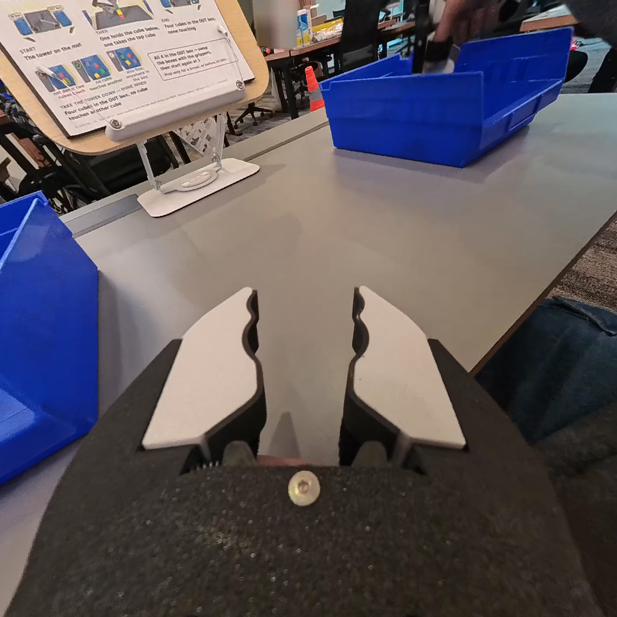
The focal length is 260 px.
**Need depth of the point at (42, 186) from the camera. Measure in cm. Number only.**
166.3

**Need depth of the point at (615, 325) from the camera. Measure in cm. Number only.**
28.6

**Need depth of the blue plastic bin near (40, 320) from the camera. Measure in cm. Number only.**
18.2

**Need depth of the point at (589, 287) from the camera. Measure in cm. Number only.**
100.4

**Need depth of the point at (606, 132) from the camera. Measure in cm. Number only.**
34.2

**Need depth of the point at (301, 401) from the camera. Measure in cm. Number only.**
17.5

